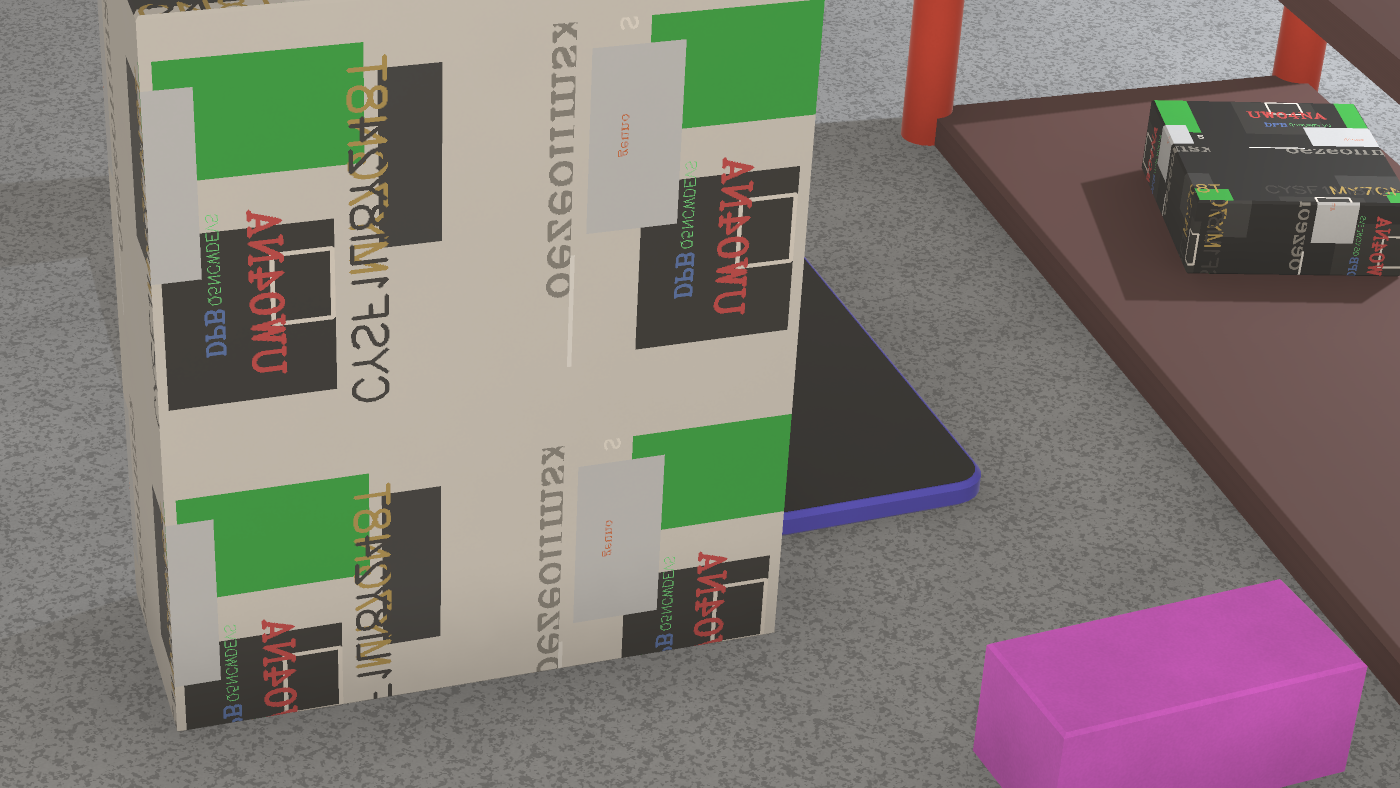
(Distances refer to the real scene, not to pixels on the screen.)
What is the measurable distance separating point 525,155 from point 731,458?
0.374ft

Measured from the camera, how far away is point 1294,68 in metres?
1.096

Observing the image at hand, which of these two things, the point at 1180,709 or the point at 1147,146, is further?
the point at 1147,146

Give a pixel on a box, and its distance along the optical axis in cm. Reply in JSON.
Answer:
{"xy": [1273, 188], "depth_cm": 95.7}

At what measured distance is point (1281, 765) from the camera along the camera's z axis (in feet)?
2.426

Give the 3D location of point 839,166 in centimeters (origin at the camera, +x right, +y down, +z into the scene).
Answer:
(5.2, -8.4, 104.3)

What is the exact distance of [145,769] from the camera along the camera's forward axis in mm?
728

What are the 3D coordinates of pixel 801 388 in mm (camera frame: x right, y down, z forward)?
(32, -2, 891)

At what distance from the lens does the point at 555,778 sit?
2.407 feet

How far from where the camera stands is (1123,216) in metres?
0.996

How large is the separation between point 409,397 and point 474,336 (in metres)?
0.023

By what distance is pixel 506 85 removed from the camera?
674 mm

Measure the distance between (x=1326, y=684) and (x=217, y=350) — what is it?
29.6cm

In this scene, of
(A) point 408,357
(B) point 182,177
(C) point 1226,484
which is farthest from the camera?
(C) point 1226,484

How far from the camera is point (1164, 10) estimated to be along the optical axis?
3.876 feet

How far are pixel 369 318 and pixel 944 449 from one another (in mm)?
233

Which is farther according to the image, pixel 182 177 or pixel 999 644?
pixel 999 644

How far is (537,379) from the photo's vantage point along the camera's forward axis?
28.39 inches
